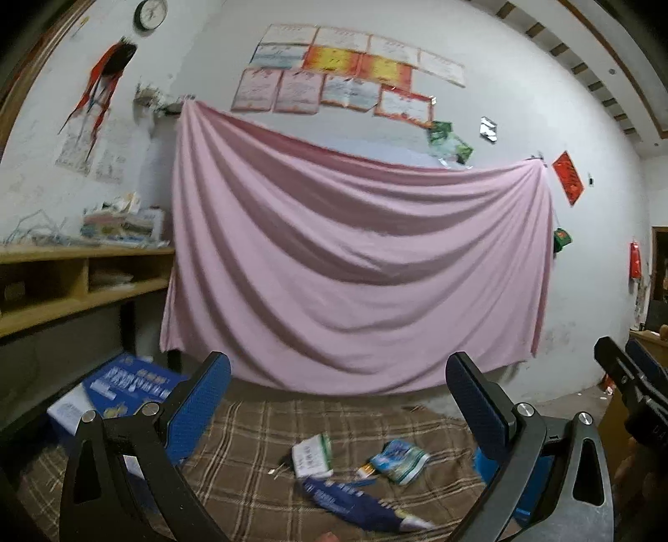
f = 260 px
Of the surface at (254, 419) and the surface at (306, 110), nearest the camera position is the surface at (254, 419).
Of the surface at (158, 457) and the surface at (430, 323), the one in front from the camera's view is the surface at (158, 457).
The surface at (246, 136) appears at a camera distance of 84.7 centimeters.
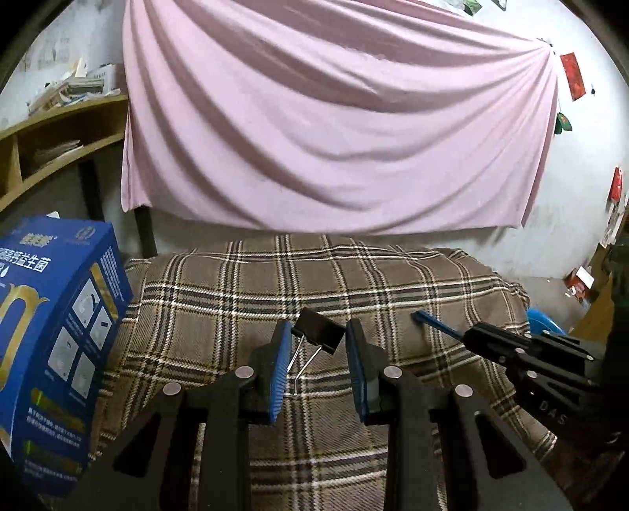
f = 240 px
Of the surface at (429, 317) and the surface at (386, 218), nearest the camera position is the surface at (429, 317).
Of the surface at (182, 214) and the surface at (321, 448), the one in front from the camera's view is the surface at (321, 448).
The surface at (133, 241) appears at a camera distance of 84.8 centimeters.
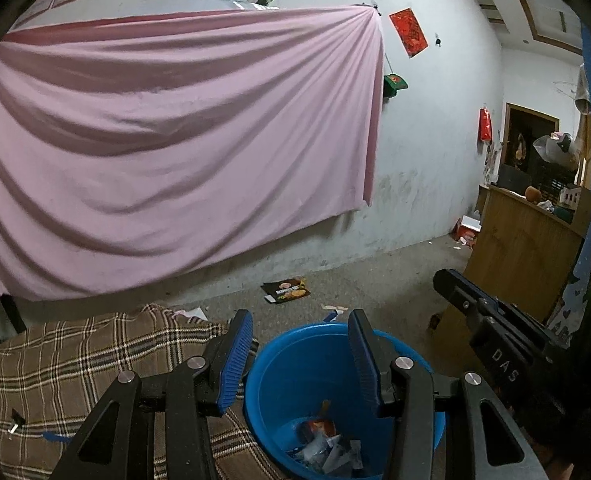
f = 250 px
Of the surface at (203, 306) and the surface at (144, 388), nearest the camera position is the surface at (144, 388).
Of the surface at (156, 311) and the surface at (303, 384), the one in front from the camera's view is the surface at (156, 311).
The surface at (223, 107) appears at a camera distance of 71.7 centimeters.
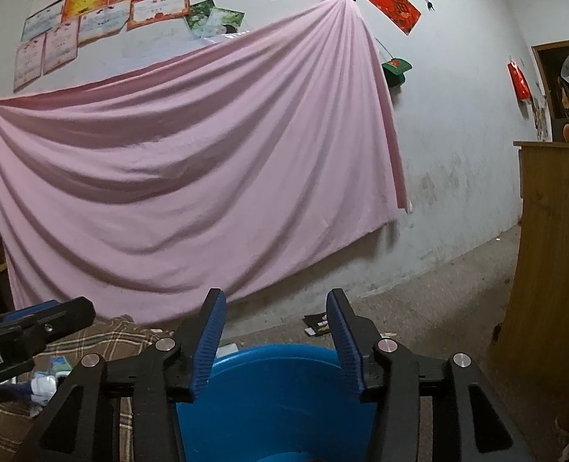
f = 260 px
Of the surface at (119, 28) and the surface at (447, 267), nearest the camera position is the surface at (119, 28).
Of the surface at (275, 241) and the surface at (299, 417), the one in front from the camera's view is the surface at (299, 417).
The surface at (180, 343) appears at a camera distance of 8.0 centimeters.
